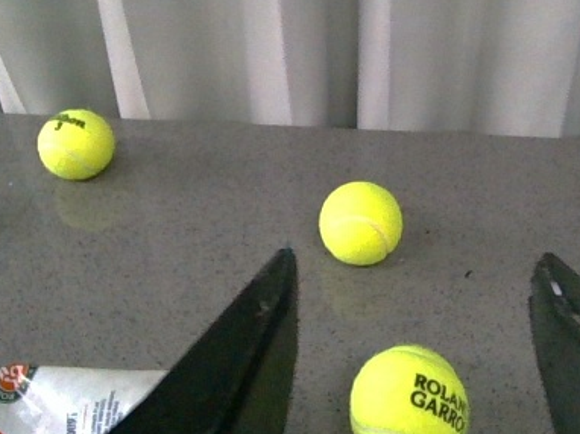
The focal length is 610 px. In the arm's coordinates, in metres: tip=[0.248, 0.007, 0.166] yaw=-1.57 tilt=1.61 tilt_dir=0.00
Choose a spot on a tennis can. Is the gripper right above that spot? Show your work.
Tennis can: at (5, 424)
Going straight down, the gripper lands: below the picture
Gap right in the picture ≈ -0.191 m
Gap up in the picture ≈ 0.122 m
Picture right, in the arm's axes = (cos(yaw), sin(yaw)) = (cos(-1.57), sin(-1.57)) = (0.001, -1.000)
Picture up, in the arm's axes = (-sin(yaw), cos(yaw)) = (1.000, 0.001)
Move = gap right × picture right + gap up × picture up = -0.191 × (0.001, -1.000) + 0.122 × (1.000, 0.001) = (0.122, 0.191) m
New position = tip + move = (0.248, 0.007) + (0.122, 0.191) = (0.370, 0.198) m
Length of the move = √(0.122² + 0.191²) = 0.227 m
Lined up (within 0.02 m)? 0.227 ≥ 0.02, so no
